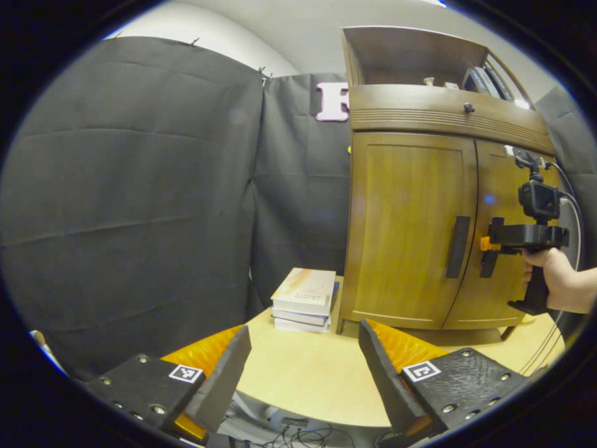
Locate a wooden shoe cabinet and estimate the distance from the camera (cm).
(413, 234), 42.2 cm
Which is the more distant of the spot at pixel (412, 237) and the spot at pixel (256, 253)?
The spot at pixel (256, 253)
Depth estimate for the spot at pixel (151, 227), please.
64.5 cm
